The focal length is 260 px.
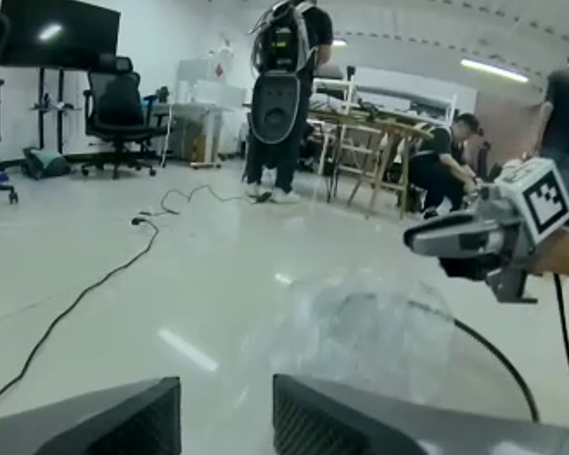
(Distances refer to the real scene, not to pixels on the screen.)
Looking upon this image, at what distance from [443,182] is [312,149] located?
282.0 cm

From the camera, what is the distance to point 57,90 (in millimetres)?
1861

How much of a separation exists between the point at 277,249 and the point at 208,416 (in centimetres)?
77.7

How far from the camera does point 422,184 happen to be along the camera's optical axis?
2429mm

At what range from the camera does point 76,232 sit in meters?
0.851

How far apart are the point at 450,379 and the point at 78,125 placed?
3379 millimetres

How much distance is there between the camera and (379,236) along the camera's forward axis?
162.1 cm

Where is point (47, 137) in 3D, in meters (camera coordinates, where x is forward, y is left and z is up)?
(1.900, 2.277, 0.979)

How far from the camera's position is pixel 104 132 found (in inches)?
69.79

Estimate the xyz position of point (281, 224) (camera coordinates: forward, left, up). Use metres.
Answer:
(1.454, 0.018, 0.020)

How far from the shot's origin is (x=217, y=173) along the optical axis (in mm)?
2760

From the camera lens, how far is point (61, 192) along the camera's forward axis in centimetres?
131.5

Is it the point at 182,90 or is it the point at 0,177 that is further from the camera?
the point at 182,90

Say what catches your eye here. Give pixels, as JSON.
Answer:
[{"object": "bag", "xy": [367, 327]}]

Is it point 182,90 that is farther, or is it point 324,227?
point 182,90

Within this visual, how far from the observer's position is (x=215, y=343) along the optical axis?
1.693ft

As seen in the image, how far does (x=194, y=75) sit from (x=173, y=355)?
3.836 metres

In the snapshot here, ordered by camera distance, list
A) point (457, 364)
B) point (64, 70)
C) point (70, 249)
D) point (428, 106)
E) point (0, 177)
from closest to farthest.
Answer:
point (457, 364) < point (70, 249) < point (0, 177) < point (64, 70) < point (428, 106)
